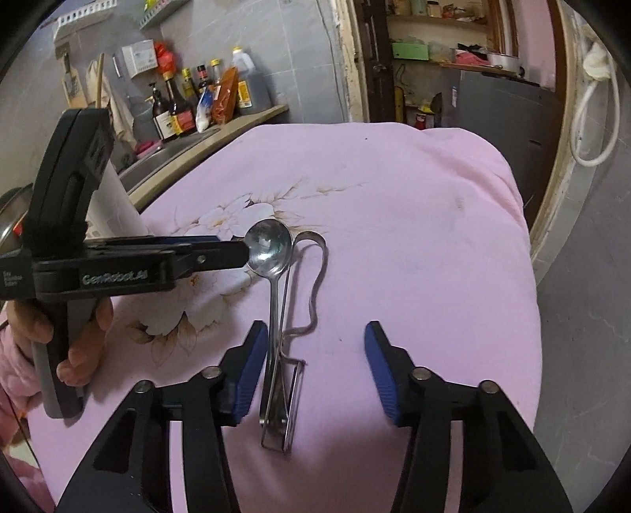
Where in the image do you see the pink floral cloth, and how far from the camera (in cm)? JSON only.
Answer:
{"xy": [414, 244], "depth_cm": 16.9}

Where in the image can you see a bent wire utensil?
(315, 283)

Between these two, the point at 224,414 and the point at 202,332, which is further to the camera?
the point at 202,332

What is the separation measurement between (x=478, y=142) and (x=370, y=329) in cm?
30.6

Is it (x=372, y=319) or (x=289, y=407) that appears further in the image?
(x=372, y=319)

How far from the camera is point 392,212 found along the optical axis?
19.9 cm

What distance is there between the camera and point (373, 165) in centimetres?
26.0

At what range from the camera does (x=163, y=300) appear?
171mm

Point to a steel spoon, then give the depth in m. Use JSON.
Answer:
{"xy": [269, 252], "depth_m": 0.163}

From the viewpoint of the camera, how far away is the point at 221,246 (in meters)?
0.142

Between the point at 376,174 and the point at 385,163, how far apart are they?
2.8 cm

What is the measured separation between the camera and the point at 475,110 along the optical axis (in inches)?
26.68

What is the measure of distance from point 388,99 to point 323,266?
1325mm

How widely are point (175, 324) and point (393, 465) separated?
0.167m

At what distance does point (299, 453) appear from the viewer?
90mm

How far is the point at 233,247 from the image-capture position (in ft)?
0.486

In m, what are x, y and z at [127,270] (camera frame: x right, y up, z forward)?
(-0.084, -0.003, 0.086)

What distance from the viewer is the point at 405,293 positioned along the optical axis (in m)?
0.143

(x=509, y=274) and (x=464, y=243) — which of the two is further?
(x=464, y=243)

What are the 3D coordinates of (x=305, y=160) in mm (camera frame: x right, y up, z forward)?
(-10, 134, 295)
